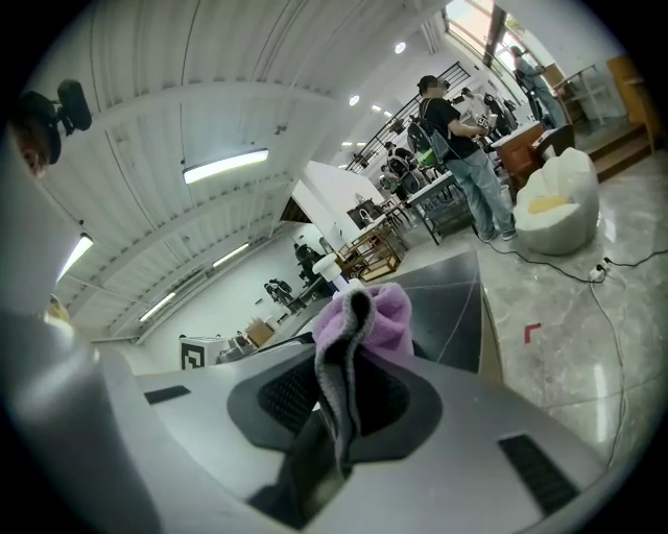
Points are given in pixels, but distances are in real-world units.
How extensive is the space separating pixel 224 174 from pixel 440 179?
3192mm

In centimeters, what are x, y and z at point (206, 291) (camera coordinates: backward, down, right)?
(-407.6, 75.0, -411.9)

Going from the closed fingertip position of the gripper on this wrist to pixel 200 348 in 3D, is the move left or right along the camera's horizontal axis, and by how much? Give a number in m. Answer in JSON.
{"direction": "left", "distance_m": 0.162}

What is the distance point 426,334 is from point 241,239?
4.936m

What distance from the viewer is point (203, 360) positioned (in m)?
0.142

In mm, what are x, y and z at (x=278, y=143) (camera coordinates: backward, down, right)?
(-2239, -2175, -1038)

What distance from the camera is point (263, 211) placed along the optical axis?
4.074 metres

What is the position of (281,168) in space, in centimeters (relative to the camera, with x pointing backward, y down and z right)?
(-298.1, -215.4, -122.0)

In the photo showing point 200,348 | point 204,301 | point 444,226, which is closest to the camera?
point 200,348

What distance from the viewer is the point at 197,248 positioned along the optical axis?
9.911 feet

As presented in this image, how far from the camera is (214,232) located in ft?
10.161

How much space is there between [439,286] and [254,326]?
5.393 metres

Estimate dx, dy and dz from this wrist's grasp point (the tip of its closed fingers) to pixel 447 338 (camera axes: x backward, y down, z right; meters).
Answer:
(-0.060, 0.037, 0.146)

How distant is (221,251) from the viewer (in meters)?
3.695

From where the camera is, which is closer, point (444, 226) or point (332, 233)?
point (444, 226)

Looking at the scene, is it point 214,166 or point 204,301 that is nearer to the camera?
point 214,166

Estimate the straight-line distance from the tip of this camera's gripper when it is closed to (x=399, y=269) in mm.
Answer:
2444

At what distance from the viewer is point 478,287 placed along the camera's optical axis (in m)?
0.191

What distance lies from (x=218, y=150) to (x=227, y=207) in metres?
1.414

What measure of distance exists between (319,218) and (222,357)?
4.083m

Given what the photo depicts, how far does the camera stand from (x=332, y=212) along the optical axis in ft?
10.633

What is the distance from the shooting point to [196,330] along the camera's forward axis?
3.732 meters

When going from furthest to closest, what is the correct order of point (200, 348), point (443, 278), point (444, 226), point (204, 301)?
1. point (204, 301)
2. point (444, 226)
3. point (443, 278)
4. point (200, 348)

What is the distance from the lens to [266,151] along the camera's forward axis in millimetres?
1841

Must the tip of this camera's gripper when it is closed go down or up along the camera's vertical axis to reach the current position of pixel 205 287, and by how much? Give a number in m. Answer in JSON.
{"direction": "down", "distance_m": 0.558}

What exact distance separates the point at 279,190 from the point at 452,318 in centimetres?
438.7

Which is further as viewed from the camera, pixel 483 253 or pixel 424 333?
pixel 483 253
